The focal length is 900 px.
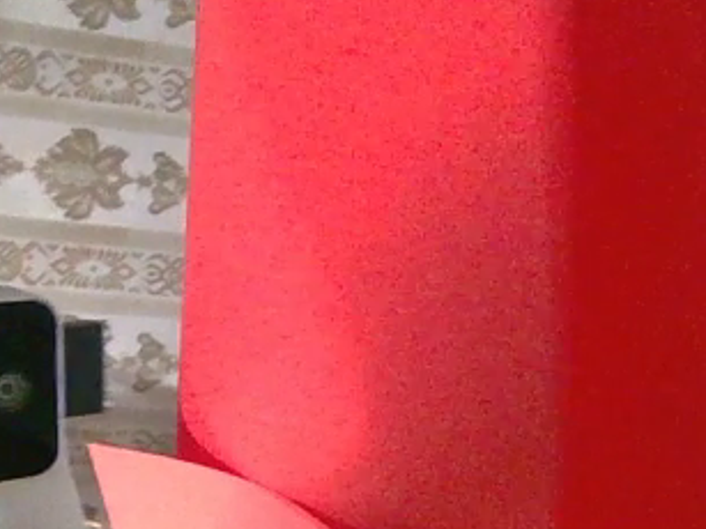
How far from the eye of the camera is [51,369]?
0.201 metres

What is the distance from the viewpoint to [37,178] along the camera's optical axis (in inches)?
26.28

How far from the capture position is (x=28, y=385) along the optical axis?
0.649 feet

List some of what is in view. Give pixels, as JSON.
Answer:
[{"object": "paper", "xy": [546, 215]}]

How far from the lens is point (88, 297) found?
685 millimetres

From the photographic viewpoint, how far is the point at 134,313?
2.290 feet

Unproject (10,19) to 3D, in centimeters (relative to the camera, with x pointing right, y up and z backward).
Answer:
(-25.1, 17.9, -65.5)

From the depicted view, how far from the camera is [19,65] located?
65.9cm

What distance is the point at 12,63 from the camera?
2.157 ft

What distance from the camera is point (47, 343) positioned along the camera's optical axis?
0.200 meters
